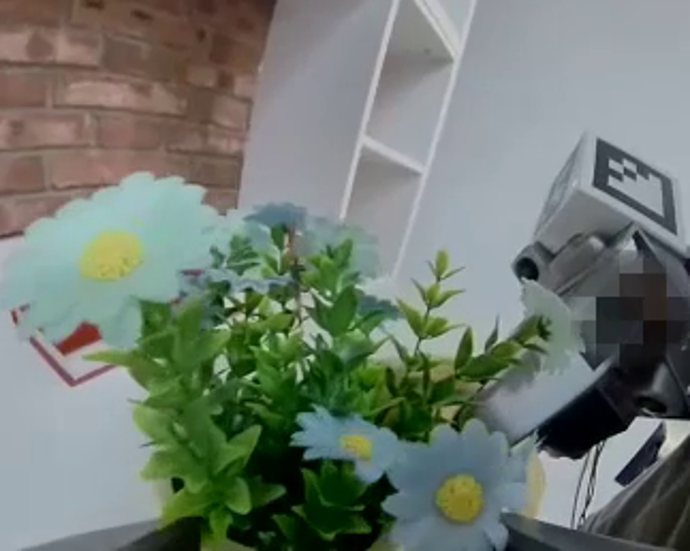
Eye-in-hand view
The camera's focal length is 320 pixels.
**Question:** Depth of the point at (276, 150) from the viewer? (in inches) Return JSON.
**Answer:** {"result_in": 21.4}

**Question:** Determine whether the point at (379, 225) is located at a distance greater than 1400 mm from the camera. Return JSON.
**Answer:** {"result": false}

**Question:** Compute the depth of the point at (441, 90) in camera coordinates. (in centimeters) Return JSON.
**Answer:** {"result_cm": 65.2}

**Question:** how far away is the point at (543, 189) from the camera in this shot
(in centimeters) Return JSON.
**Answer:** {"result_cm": 81.9}

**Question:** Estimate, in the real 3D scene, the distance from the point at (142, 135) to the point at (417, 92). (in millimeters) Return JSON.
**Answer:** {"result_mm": 537}

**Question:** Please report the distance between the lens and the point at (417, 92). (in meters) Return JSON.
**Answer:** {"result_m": 0.676}

